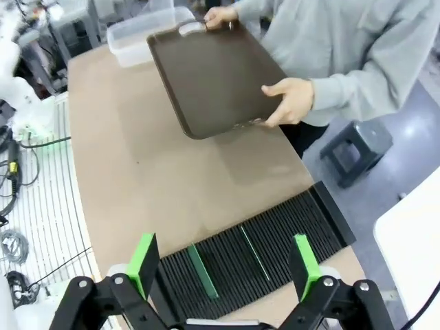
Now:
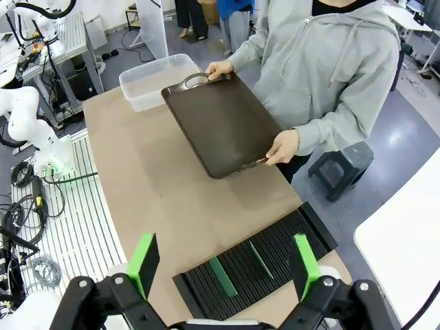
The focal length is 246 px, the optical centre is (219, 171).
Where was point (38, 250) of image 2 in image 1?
[6, 222]
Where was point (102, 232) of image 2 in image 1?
[73, 202]
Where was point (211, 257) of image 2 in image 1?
[191, 244]
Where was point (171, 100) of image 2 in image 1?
[158, 49]
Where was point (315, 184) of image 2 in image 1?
[327, 167]
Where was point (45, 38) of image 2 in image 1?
[43, 2]
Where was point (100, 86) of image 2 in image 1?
hidden
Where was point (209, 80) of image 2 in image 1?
[207, 27]
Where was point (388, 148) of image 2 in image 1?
[406, 137]
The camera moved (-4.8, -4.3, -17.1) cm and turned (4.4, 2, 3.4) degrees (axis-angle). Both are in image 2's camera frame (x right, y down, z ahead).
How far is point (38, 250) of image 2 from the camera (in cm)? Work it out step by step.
Same point in image 1: (6, 222)
Lens distortion: too large to triangulate
Depth ≈ 74.7 cm
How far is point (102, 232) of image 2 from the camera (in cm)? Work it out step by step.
Same point in image 1: (73, 202)
Lens distortion: too large to triangulate
Depth ≈ 86.2 cm
